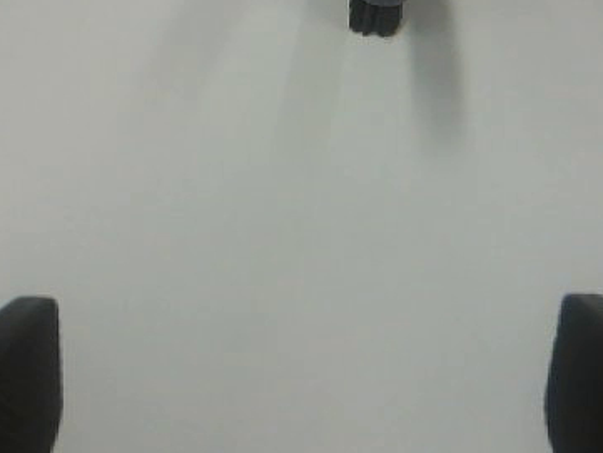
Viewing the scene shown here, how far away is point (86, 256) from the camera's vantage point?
1.498 feet

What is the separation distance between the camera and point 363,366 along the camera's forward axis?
414mm

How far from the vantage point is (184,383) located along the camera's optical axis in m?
0.410

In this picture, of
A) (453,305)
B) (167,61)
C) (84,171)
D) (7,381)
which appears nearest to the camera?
(7,381)

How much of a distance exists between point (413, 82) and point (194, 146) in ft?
0.492

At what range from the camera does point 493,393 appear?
15.95 inches

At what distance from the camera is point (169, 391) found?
40.7 cm

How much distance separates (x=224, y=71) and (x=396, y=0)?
18.4 centimetres

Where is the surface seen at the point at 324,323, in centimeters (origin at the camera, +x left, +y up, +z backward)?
(-1.2, -4.8, -43.0)

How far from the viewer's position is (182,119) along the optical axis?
0.523 metres

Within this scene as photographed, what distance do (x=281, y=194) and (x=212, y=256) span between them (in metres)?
0.057

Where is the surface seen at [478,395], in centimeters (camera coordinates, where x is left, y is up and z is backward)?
(-8.3, -7.8, -40.5)

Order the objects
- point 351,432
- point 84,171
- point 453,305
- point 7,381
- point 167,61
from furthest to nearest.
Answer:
1. point 167,61
2. point 84,171
3. point 453,305
4. point 351,432
5. point 7,381

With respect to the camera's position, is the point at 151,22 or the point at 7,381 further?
the point at 151,22

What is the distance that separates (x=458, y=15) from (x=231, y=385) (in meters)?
0.322

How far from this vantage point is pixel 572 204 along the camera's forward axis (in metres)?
0.476

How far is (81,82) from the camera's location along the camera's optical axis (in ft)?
1.788

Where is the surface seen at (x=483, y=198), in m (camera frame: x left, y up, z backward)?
(-0.104, 0.016, -0.480)

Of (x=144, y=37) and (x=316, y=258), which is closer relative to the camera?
(x=316, y=258)

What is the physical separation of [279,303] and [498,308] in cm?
11.2

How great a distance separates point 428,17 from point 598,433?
1.686 ft

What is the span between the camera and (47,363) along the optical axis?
0.113 meters

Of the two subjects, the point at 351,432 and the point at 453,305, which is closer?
the point at 351,432
